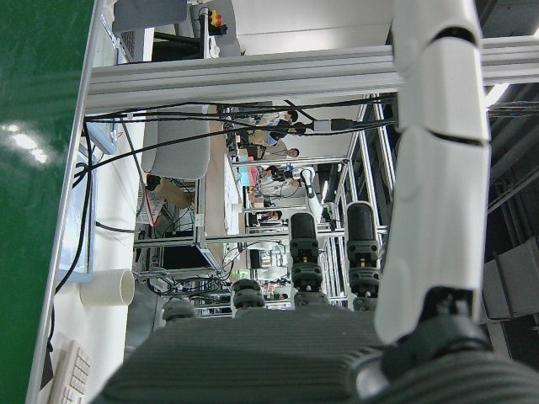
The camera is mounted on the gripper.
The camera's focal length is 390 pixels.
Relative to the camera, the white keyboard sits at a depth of 74.4 cm.
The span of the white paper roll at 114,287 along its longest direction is 12.9 cm.
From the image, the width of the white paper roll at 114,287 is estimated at 7.5 cm.
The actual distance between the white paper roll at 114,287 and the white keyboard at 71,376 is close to 18.8 cm.
